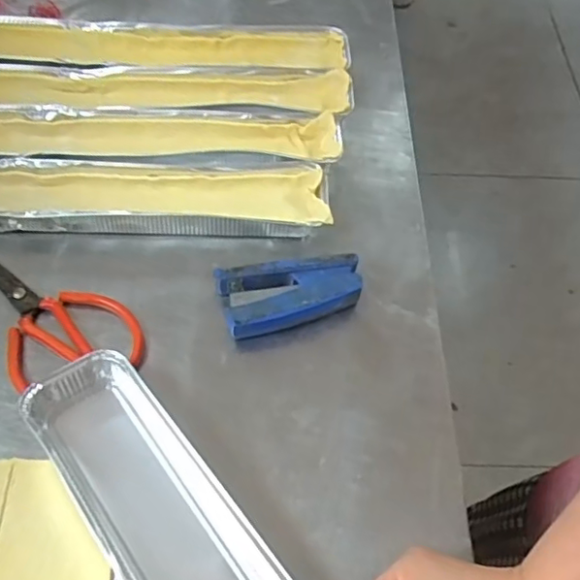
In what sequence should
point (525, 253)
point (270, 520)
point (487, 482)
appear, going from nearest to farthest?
1. point (270, 520)
2. point (487, 482)
3. point (525, 253)

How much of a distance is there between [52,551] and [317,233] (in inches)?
12.90

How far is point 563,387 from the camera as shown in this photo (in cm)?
136.8

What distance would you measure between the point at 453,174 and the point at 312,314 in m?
1.29

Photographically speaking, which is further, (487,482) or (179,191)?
(487,482)

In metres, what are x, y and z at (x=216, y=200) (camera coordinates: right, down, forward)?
(-0.070, -0.086, 0.584)

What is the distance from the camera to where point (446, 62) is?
187.4 cm

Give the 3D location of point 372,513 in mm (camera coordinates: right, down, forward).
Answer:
(59, 158, 431)

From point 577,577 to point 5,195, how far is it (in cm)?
54.0

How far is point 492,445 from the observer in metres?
1.28

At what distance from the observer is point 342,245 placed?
0.56m

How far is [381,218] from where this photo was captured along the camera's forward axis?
1.875 feet

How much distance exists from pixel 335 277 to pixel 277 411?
0.12 meters

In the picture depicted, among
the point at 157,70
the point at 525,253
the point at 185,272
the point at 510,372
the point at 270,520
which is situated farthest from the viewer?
the point at 525,253

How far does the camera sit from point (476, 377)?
1372 mm

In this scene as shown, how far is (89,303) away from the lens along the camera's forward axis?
507 millimetres

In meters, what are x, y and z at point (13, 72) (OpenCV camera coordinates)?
(-0.286, -0.225, 0.631)

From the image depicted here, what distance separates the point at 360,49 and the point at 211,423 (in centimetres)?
46.2

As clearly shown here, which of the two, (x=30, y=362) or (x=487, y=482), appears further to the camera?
(x=487, y=482)

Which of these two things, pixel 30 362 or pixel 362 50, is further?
pixel 362 50

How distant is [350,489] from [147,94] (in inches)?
17.58

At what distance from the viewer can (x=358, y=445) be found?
0.46m

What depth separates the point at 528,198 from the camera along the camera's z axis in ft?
5.41
